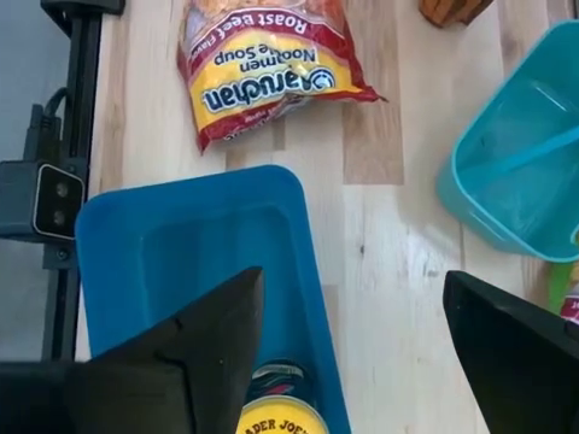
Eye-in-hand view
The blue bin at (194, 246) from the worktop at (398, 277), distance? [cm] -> 14.9 cm.
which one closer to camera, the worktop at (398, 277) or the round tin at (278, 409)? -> The round tin.
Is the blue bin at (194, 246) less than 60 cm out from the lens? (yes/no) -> Yes.
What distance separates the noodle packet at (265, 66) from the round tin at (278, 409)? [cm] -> 19.7 cm.
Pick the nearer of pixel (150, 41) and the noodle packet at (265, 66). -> The noodle packet at (265, 66).
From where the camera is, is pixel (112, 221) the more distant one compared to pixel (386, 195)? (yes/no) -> No.
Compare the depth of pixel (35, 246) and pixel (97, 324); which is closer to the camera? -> Pixel (97, 324).
